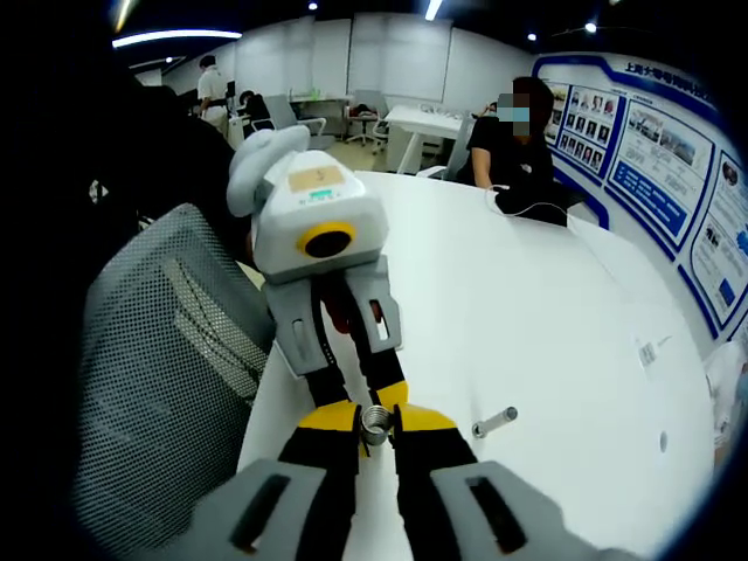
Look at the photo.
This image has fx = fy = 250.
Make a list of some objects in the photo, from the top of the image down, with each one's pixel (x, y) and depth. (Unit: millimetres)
- gray office chair: [373, 98], 3025 mm
- white desk: [305, 101], 3079 mm
- gray office chair: [281, 112], 1635 mm
- white desk: [417, 122], 1537 mm
- white desk: [235, 137], 2375 mm
- gray office chair: [459, 156], 1103 mm
- silver metal bolt: [480, 429], 178 mm

